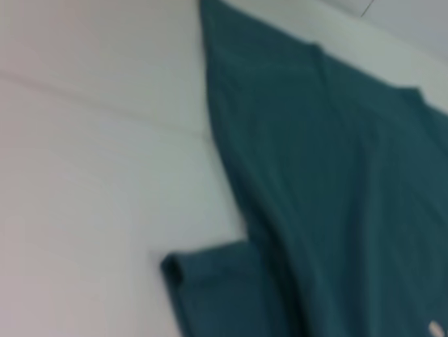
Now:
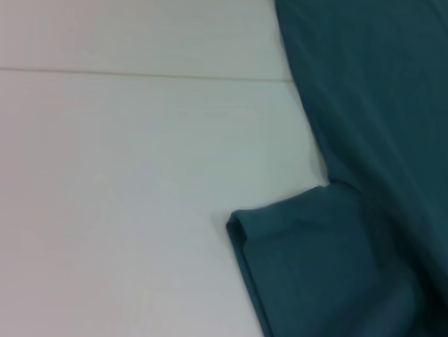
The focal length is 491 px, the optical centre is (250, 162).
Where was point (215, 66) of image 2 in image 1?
[142, 108]
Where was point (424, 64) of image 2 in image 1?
[326, 156]
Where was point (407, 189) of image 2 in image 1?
[297, 257]
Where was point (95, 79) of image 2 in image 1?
[19, 88]
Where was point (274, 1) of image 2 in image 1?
[206, 68]
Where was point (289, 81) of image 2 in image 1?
[208, 139]
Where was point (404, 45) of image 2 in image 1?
[311, 136]
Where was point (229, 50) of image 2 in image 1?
[158, 98]
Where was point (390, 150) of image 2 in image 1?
[287, 220]
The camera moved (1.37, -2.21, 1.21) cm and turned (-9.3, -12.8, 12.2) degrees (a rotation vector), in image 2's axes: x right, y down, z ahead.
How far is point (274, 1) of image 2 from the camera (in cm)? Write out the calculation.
Match in image 1: (206, 68)
Lens distortion: small
Without the rotation = (206, 68) rotated by (9.3, 12.8, -12.2) degrees = (287, -18)
Shift in y = -18 - 1 = -19 px
Pixels from centre = -18 - 162 = -180 px
Depth = (focal length * move down - pixels from centre * move ahead) / shift = (491 * (-2.21) - (-180) * 1.21) / (-19) = (-1085.11 - (-217.8)) / (-19) = -867.31 / (-19) = 45.6 cm
